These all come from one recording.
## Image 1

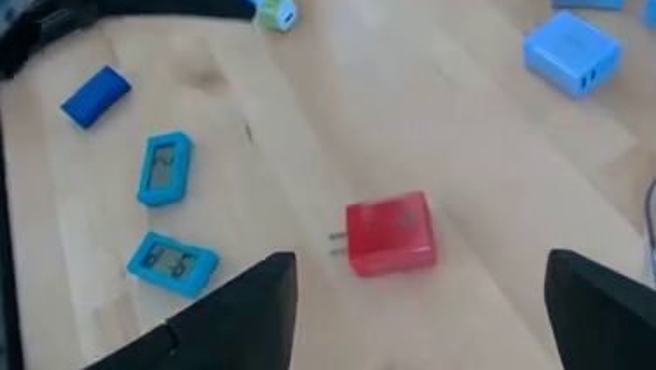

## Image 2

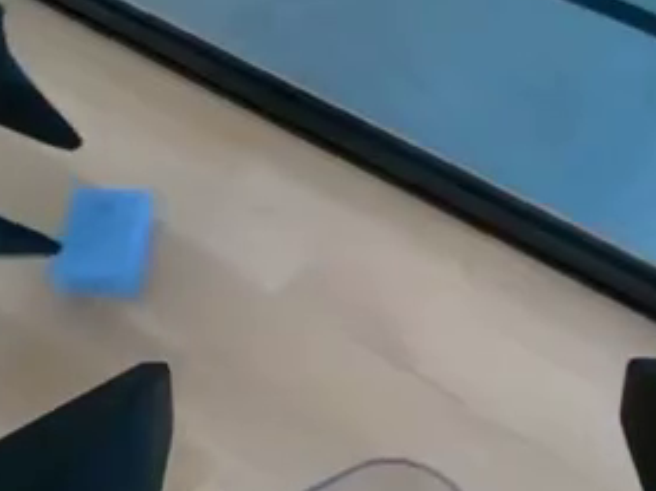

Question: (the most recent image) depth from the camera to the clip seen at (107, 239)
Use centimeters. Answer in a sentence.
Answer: It's 41.7cm away.

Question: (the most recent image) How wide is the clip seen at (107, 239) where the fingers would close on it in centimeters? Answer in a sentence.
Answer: It's about 4.9cm across.

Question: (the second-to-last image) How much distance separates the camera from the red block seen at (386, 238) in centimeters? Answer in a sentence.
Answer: The red block seen at (386, 238) sits about 37.3cm away.

